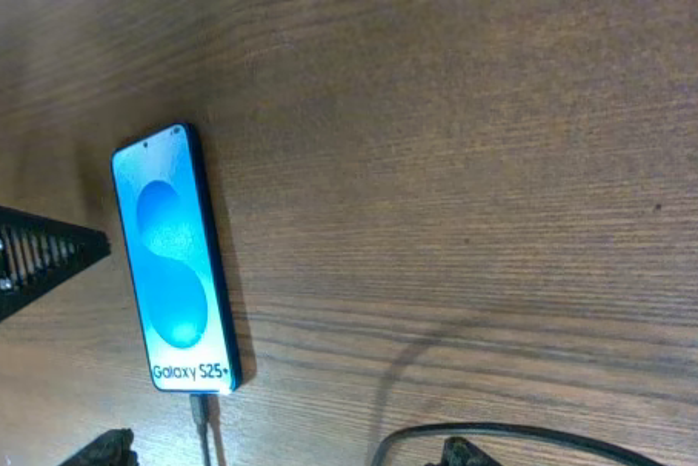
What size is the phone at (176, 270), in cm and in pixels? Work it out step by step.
True size ≈ 15.8 cm
Edge pixels: (151, 136), (199, 391)
Size in the image = √((199 − 151)² + (391 − 136)²) = 259 px
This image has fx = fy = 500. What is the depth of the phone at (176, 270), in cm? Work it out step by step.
Distance from the camera = focal length × true size ÷ size in the image = 500 × 15.8 ÷ 259 = 30.5 cm
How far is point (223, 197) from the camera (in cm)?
29.0
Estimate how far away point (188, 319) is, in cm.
30.4
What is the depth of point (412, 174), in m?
0.225
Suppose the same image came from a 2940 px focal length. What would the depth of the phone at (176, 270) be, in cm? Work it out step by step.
Distance from the camera = focal length × true size ÷ size in the image = 2940 × 15.8 ÷ 259 = 179.4 cm
